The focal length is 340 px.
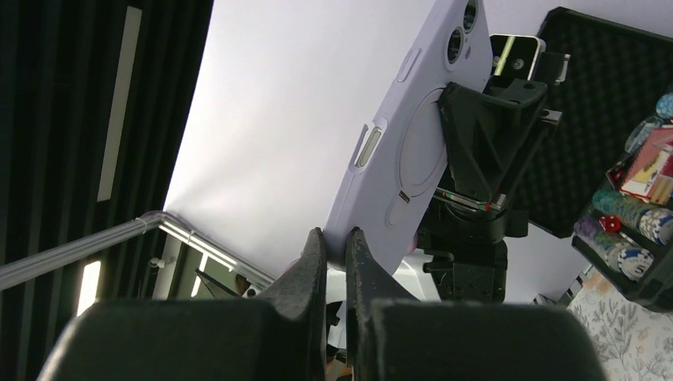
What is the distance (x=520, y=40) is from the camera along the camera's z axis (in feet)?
0.874

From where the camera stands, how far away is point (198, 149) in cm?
88.5

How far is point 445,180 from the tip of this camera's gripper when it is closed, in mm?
112

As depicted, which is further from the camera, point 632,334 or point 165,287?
point 165,287

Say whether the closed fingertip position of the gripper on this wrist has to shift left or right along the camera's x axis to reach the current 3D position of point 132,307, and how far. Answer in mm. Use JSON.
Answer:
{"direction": "left", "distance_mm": 20}

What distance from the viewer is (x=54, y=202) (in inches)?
72.90

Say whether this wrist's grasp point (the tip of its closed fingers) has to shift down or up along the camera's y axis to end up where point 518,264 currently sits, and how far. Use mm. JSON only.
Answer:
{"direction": "down", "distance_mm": 127}

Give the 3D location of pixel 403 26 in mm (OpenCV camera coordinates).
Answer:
(124, -325, 662)

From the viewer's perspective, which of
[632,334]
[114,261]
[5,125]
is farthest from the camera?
[114,261]

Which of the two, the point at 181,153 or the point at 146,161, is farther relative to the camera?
the point at 146,161

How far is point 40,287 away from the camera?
2.098 m

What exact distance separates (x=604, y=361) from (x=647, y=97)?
39.5 centimetres

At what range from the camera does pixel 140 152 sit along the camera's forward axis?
2161 mm

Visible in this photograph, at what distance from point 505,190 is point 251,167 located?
27.76 inches

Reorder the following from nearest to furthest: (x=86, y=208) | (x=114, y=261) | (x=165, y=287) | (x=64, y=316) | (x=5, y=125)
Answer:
(x=5, y=125), (x=86, y=208), (x=64, y=316), (x=114, y=261), (x=165, y=287)

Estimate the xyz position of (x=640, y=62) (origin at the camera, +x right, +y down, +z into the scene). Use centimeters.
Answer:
(45.7, -20.1, 51.7)

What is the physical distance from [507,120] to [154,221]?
0.927 m

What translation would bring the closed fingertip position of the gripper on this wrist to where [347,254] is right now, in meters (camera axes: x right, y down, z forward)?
(0.003, 0.001, -0.039)

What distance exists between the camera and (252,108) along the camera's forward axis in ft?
2.654

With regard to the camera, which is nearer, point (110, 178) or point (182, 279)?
point (110, 178)

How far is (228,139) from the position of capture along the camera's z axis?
849 mm

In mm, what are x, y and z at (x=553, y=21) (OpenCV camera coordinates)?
(346, -281, 550)

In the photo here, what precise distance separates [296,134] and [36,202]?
5.508ft

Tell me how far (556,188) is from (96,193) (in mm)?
2319

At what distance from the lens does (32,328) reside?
213.4 centimetres

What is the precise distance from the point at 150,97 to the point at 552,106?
2155 millimetres

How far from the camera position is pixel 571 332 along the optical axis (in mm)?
32
